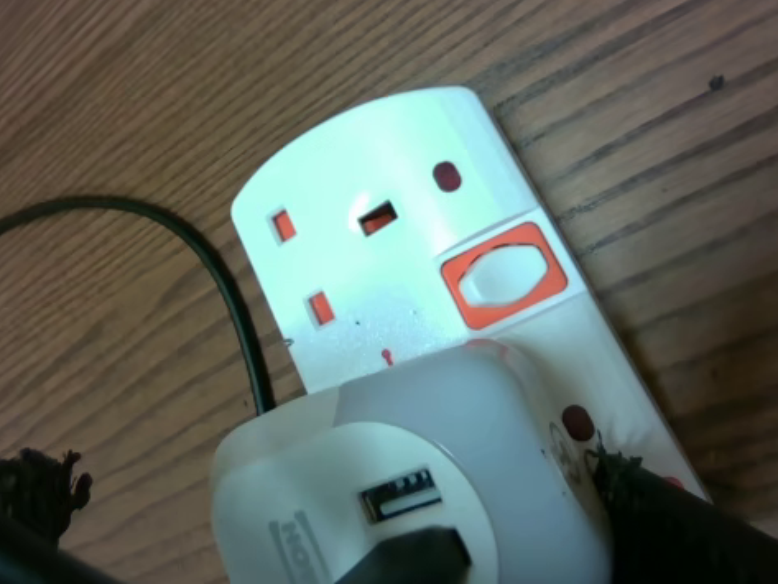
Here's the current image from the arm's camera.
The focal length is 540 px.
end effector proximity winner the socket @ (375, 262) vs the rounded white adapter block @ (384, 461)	the rounded white adapter block
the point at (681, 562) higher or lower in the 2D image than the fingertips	lower
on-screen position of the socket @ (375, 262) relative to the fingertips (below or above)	above
